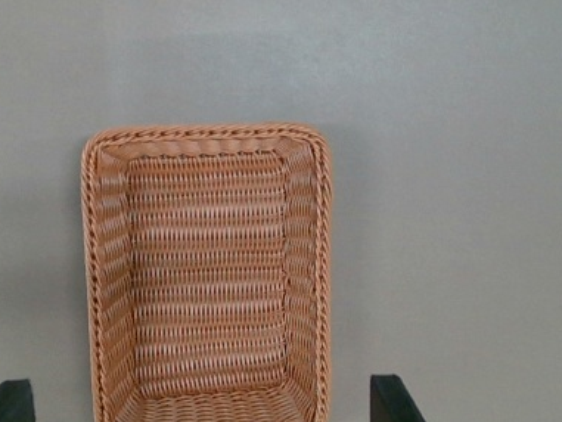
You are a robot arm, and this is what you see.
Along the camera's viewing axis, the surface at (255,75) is 0.59 m out.
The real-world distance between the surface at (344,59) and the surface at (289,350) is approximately 0.32 m.
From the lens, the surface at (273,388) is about 0.66 m away.
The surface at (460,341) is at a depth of 0.68 m.
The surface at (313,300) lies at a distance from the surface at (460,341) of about 0.20 m.
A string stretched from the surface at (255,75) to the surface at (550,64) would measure 0.32 m.
